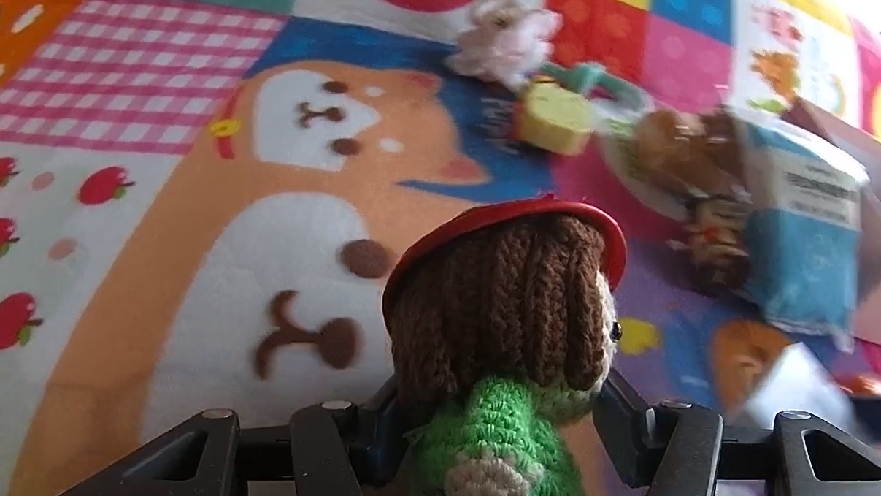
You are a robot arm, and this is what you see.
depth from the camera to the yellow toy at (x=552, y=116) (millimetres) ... 297
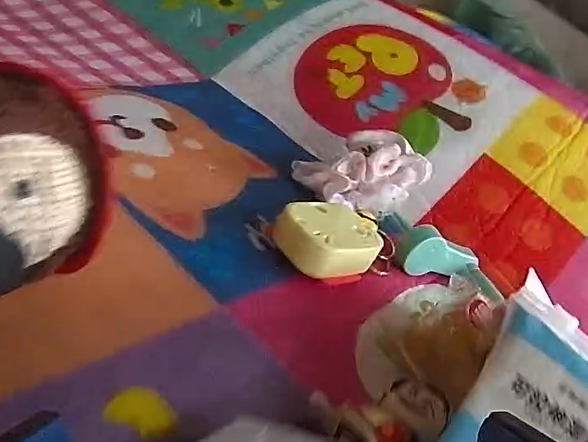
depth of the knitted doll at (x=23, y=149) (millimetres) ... 167
